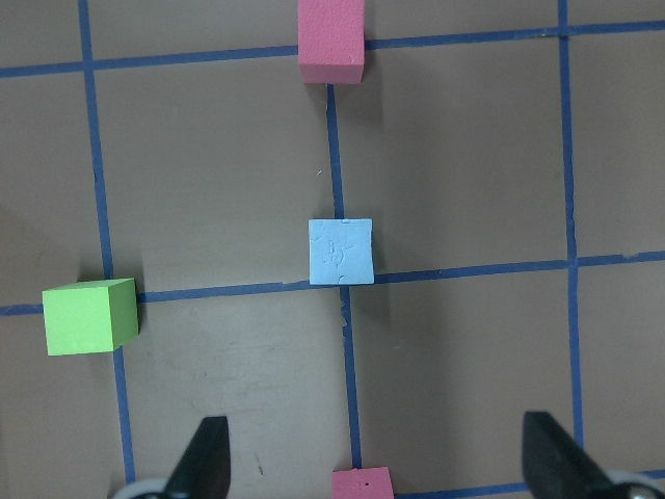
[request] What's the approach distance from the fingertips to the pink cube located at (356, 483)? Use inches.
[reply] 12.1 inches
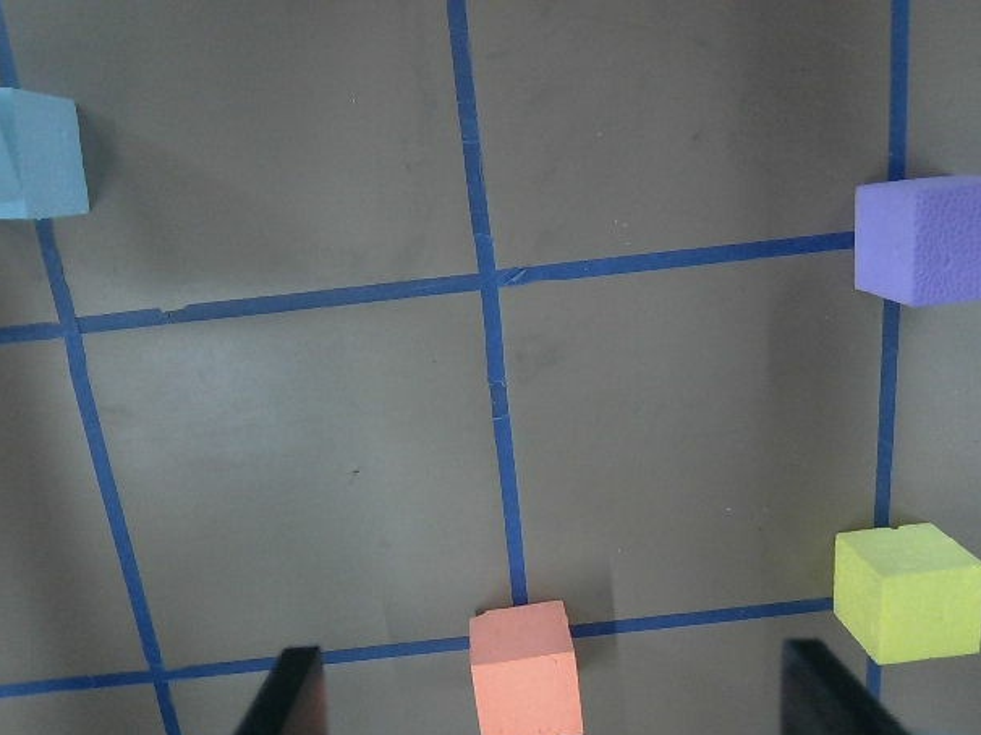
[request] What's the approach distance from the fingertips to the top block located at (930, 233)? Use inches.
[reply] 8.8 inches
